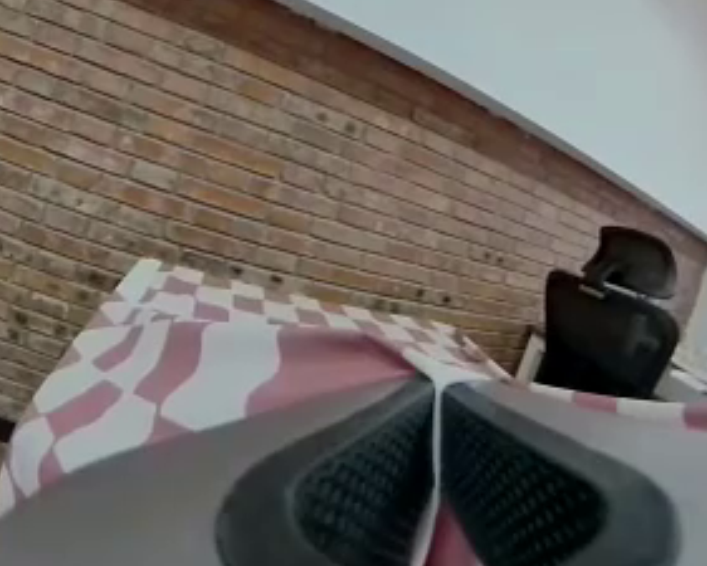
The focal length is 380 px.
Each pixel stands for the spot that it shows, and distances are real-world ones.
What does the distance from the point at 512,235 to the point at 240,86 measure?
3.349 ft

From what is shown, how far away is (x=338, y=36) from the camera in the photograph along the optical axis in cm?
91.7

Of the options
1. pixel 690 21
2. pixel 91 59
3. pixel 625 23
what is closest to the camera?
pixel 91 59

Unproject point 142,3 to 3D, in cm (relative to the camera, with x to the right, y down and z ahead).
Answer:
(-57.5, -65.7, 76.5)

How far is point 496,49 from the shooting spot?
3.017 feet

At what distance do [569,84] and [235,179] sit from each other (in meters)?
1.117

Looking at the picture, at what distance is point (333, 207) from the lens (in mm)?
1076

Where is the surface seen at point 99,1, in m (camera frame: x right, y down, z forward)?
(-0.685, -0.649, 0.734)

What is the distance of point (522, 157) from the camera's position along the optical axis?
120.5cm

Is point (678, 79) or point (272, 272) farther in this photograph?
point (678, 79)

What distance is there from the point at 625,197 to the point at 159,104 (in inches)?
73.11

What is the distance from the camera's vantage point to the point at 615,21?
3.257ft

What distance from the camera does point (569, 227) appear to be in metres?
1.380

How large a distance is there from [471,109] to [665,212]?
1.236m

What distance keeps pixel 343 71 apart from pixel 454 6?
14.59 inches

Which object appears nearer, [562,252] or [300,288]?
[300,288]

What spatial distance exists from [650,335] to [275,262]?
1.040 meters

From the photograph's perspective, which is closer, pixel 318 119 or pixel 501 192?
pixel 318 119

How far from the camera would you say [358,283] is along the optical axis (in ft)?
3.838

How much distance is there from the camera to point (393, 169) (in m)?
1.089

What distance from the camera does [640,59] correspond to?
3.548 ft

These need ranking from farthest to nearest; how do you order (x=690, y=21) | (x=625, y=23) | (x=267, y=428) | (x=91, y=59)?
(x=690, y=21), (x=625, y=23), (x=91, y=59), (x=267, y=428)

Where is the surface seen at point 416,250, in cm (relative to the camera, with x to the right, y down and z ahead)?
(19.6, -10.0, 119.4)
